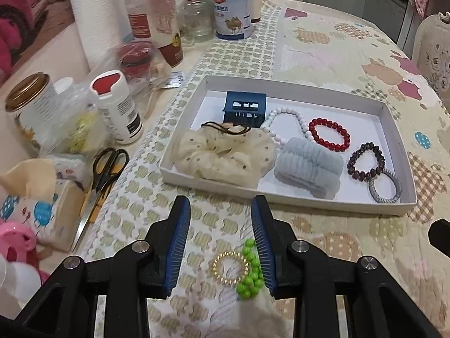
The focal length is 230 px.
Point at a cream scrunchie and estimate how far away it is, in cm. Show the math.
Location: (222, 155)
Edge pixels: (174, 143), (274, 162)
Span in the image = √((274 - 174)² + (162 - 143)²) = 102 px
True span ≈ 13.2 cm
Depth = focal length × true span / span in the image = 230 × 13.2 / 102 = 29.8 cm
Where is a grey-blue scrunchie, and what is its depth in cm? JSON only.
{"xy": [308, 170], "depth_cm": 25.9}
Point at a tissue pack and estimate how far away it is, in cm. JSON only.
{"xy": [43, 210], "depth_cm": 21.9}
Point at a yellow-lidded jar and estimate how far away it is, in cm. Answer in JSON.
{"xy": [151, 9], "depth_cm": 38.8}
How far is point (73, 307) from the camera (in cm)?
4.7
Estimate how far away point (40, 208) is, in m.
0.22
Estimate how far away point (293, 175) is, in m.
0.28
